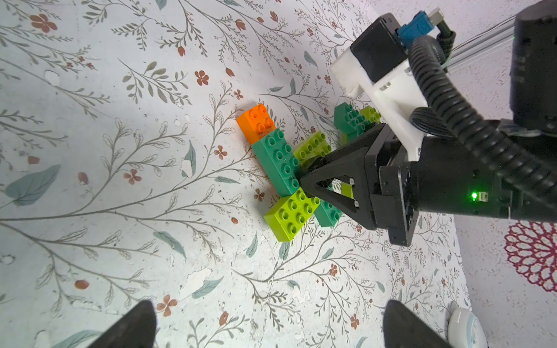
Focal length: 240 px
<question>In this picture, how far from the camera is the spot at (x=324, y=15)?</question>
<answer>I'd estimate 17.6 inches.</answer>
<question>Range to the spot at (x=371, y=224)?</question>
<answer>About 7.6 inches from the camera.</answer>
<question>the spot at (x=284, y=280) further than 5 inches from cam</question>
<answer>Yes.</answer>
<question>From this vantage point, how far off is the spot at (x=99, y=279)?</question>
<answer>Close to 6.7 inches.</answer>
<question>How far from the camera would you say the spot at (x=365, y=327) is?</question>
<answer>13.1 inches from the camera.</answer>
<question>Which sits further from the lens, the spot at (x=45, y=152) or the spot at (x=250, y=266)?</question>
<answer>The more distant is the spot at (x=250, y=266).</answer>
<question>Estimate, in the real 3D scene, the distance from the spot at (x=99, y=279) to the spot at (x=284, y=280).</question>
<answer>Best guess: 6.8 inches.</answer>
